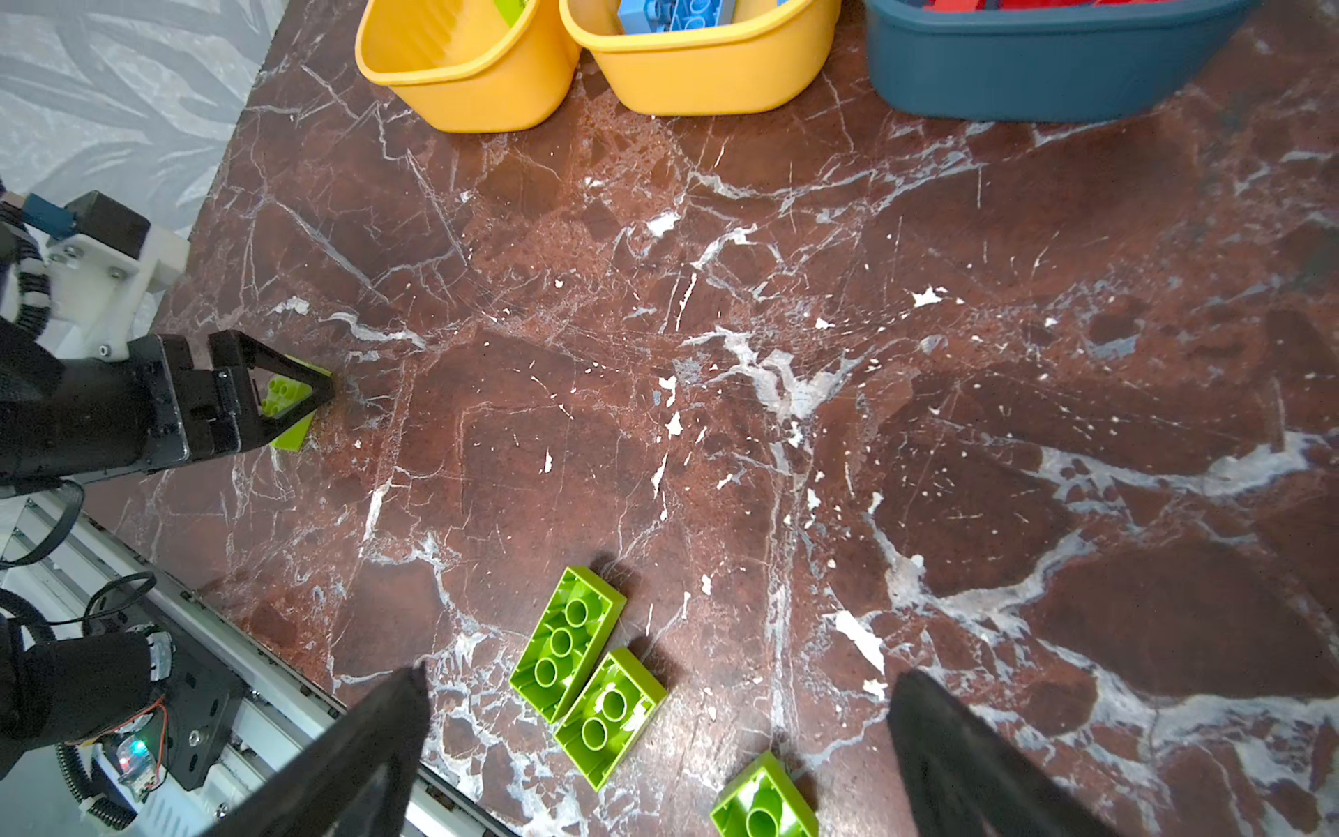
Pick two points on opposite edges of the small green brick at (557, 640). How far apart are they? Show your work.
Real size ≈ 3.8 cm
Opposite edges: (534, 629), (597, 660)
Apparent size = √((597 - 534)² + (660 - 629)²) = 70 px
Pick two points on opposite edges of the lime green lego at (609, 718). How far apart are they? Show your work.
Real size ≈ 3.4 cm
Opposite edges: (578, 697), (637, 737)
Apparent size = √((637 - 578)² + (737 - 697)²) = 71 px
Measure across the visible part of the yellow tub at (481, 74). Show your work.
Real size ≈ 15.5 cm
Opposite edges: (358, 66), (575, 66)
Apparent size = 575 - 358 = 217 px
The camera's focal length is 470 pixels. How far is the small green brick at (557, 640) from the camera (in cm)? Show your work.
Distance from the camera = focal length · real size / apparent size = 470 · 3.8 / 70 = 25.5 cm
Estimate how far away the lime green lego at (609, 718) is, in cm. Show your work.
Distance from the camera = focal length · real size / apparent size = 470 · 3.4 / 71 = 22.5 cm
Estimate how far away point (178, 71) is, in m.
0.533
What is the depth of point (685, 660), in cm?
24.0
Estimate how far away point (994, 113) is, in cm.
23.3
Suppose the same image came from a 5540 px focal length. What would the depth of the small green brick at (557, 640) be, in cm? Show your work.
Distance from the camera = focal length · real size / apparent size = 5540 · 3.8 / 70 = 300.7 cm
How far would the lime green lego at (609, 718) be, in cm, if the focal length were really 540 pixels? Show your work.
Distance from the camera = focal length · real size / apparent size = 540 · 3.4 / 71 = 25.9 cm
